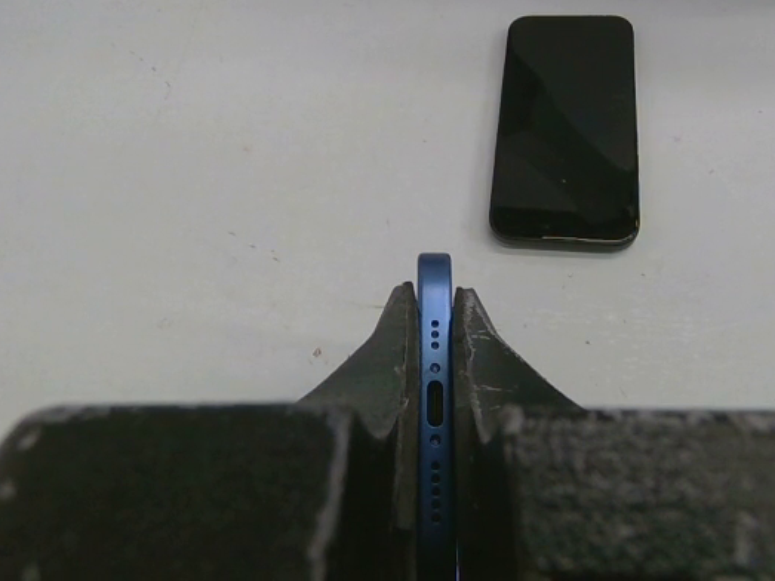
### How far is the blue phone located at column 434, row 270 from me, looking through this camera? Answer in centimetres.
12.9 centimetres

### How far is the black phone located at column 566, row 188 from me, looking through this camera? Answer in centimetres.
28.5 centimetres

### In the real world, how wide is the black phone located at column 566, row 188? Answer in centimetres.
7.0 centimetres

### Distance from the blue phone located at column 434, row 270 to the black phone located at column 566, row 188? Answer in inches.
6.7 inches

